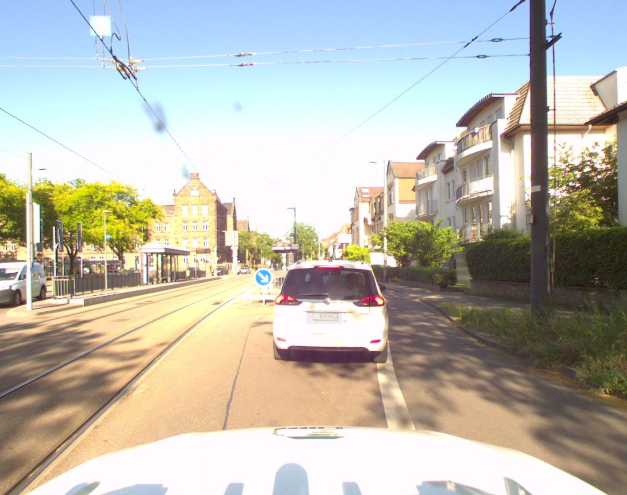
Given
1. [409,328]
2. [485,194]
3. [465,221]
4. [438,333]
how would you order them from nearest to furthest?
[438,333] < [409,328] < [485,194] < [465,221]

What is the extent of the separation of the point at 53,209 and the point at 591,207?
53666 mm

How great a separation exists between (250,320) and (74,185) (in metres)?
56.5

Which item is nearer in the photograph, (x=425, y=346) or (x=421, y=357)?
(x=421, y=357)

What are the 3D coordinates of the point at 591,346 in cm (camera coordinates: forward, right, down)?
(566, 361, 128)

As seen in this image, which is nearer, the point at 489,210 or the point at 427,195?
the point at 489,210

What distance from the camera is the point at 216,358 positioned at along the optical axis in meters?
7.12

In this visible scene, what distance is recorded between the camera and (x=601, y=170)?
65.9 feet

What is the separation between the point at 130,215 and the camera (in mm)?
56621

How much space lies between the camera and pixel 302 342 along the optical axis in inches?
246

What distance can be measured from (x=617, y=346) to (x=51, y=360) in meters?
8.54

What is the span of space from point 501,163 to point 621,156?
8.12 metres

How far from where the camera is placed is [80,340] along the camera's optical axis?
9.10 metres

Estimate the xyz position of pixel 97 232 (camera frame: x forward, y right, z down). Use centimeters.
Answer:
(4903, -2485, -167)

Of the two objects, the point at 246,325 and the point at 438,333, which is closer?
the point at 438,333

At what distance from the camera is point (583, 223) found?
1708 centimetres

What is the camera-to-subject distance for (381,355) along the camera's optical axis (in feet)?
21.7

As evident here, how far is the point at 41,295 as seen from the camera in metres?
19.4

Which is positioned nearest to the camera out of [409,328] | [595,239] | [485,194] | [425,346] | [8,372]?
[8,372]

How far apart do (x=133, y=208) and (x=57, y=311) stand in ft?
152

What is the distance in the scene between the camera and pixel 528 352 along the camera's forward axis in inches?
271

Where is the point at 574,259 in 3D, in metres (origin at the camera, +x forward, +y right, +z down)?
(12.36, 7.36, 0.35)

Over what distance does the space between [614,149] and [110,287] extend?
26.9 m
